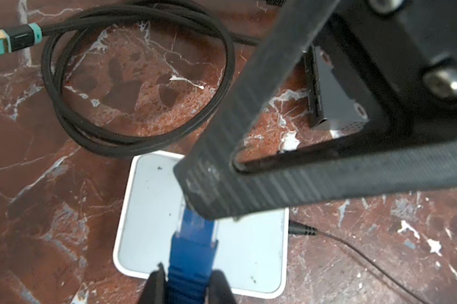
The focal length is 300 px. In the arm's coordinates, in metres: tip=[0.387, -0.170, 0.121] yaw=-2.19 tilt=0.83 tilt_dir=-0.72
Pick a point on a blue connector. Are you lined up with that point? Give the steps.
Blue connector: pixel (189, 267)
Spot straight below the gripper: (185, 290)
Gap right in the image ≈ 0.000 m
Gap up in the image ≈ 0.006 m
Image right, in the arm's axes = (cos(yaw), sin(yaw)) = (cos(-2.19), sin(-2.19)) = (-0.580, -0.814)
Image up, in the arm's axes = (-sin(yaw), cos(yaw)) = (0.814, -0.580)
Move = gap right × image right + gap up × image up = 0.000 × (-0.580, -0.814) + 0.006 × (0.814, -0.580) = (0.005, -0.003) m
Goal = tip + move = (0.387, -0.170) + (0.005, -0.003) = (0.392, -0.173) m
Distance to move = √(0.005² + (-0.003)²) = 0.006 m
Lined up (within 0.02 m)? 0.006 < 0.02, so yes
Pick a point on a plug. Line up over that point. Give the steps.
Plug: pixel (302, 229)
Spot straight below the gripper: (185, 290)
Gap right in the image ≈ 0.089 m
Gap up in the image ≈ 0.018 m
Image right, in the arm's axes = (cos(yaw), sin(yaw)) = (cos(-2.19), sin(-2.19)) = (-0.580, -0.814)
Image up, in the arm's axes = (-sin(yaw), cos(yaw)) = (0.814, -0.580)
Move = gap right × image right + gap up × image up = 0.089 × (-0.580, -0.814) + 0.018 × (0.814, -0.580) = (-0.037, -0.083) m
Goal = tip + move = (0.387, -0.170) + (-0.037, -0.083) = (0.350, -0.253) m
Distance to move = √((-0.037)² + (-0.083)²) = 0.091 m
Lined up already (within 0.02 m)? 0.091 ≥ 0.02, so no
